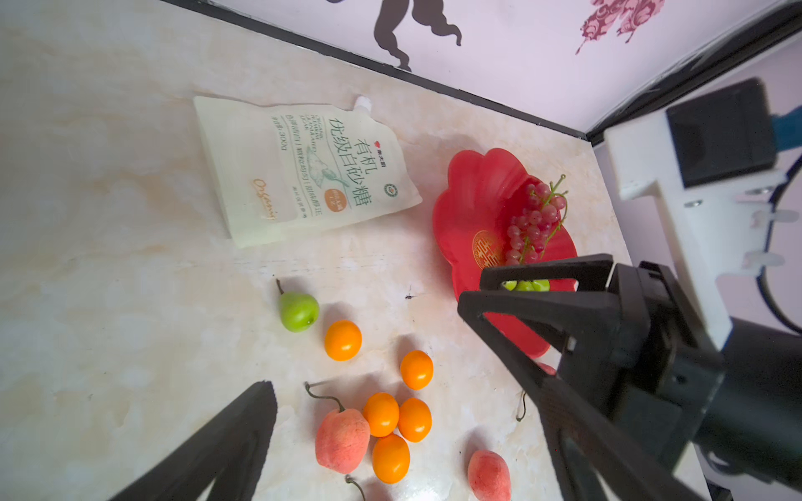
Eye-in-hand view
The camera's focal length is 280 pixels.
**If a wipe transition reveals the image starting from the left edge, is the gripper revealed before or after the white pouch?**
after

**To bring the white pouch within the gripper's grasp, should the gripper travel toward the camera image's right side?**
no

